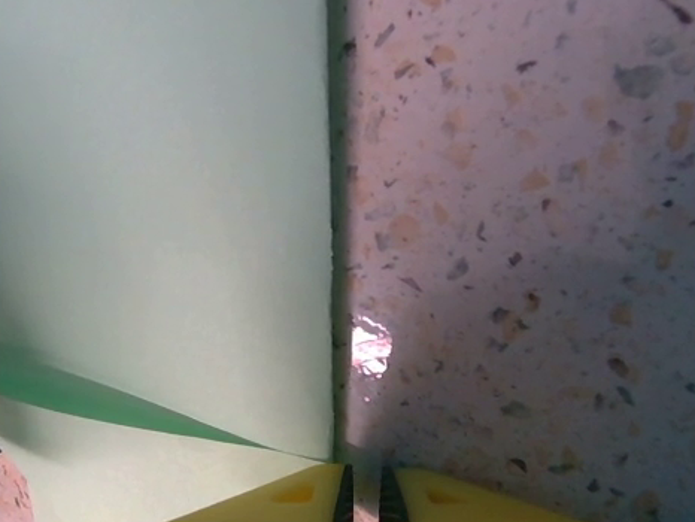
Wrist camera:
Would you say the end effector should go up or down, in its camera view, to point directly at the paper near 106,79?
up

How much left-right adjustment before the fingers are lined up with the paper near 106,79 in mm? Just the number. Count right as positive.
-42

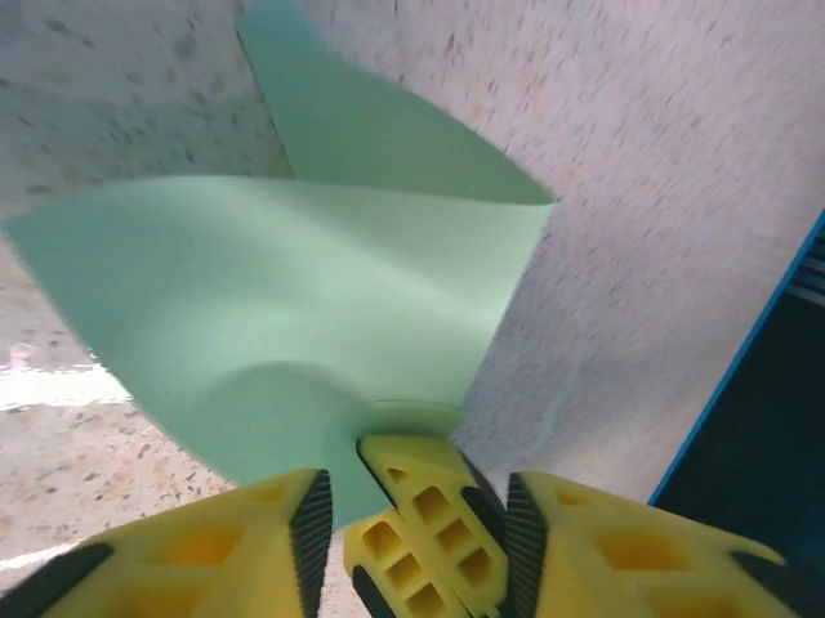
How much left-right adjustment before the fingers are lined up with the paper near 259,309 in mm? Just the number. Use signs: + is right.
-46

